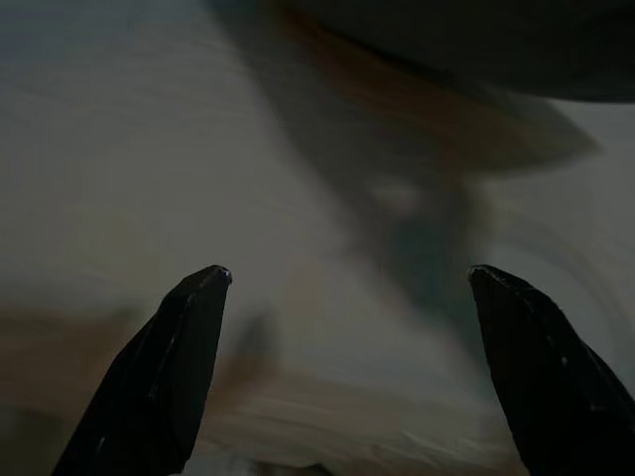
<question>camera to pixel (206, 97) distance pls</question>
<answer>approx. 30.4 centimetres</answer>
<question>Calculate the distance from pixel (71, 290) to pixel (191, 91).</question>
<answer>approx. 17.3 centimetres</answer>
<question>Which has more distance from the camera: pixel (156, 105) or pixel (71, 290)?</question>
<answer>pixel (156, 105)</answer>
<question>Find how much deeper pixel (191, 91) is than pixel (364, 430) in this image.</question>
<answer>approx. 7.6 centimetres</answer>
